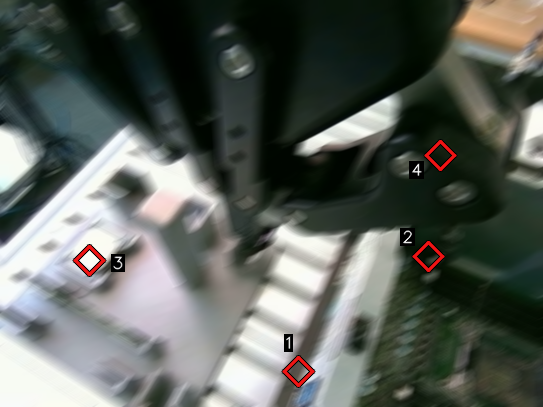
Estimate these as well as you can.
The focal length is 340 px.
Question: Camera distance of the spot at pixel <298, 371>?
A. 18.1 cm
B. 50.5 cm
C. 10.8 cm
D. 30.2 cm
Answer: D.

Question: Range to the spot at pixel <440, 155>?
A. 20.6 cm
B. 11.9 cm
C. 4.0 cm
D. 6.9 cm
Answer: D.

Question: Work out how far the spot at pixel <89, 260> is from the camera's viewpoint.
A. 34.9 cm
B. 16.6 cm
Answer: A.

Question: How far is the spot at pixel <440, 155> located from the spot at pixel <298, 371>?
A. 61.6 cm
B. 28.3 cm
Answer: B.

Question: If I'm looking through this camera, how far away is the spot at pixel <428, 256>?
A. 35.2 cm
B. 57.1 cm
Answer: A.

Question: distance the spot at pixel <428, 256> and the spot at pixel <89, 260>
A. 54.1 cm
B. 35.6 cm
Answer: B.

